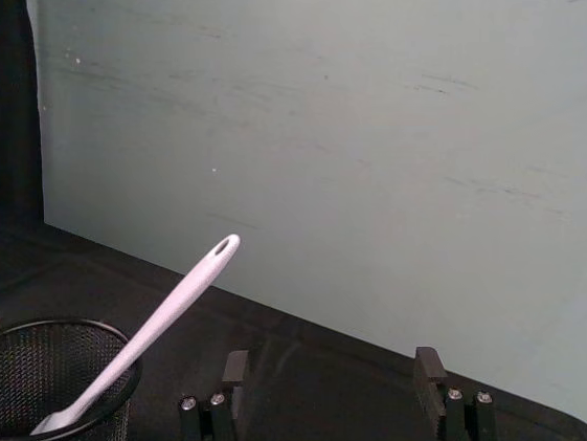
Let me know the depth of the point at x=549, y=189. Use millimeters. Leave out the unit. 617
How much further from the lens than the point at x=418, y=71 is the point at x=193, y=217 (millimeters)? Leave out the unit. 208
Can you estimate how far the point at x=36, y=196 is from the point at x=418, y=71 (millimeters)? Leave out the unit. 825
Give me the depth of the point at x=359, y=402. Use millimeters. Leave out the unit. 370
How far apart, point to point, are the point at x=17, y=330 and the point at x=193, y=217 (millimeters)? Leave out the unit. 605
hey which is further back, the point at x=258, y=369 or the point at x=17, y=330 point at x=258, y=369
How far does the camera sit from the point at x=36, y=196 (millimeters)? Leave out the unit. 907
